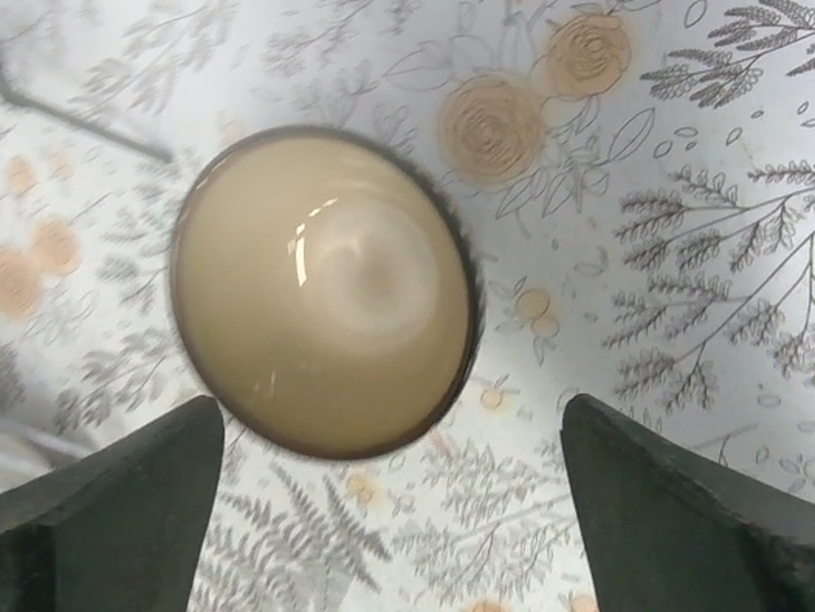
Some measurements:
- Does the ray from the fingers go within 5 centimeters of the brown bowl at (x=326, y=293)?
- no
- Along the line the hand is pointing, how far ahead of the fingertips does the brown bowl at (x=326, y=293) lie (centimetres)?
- approx. 10.1 centimeters
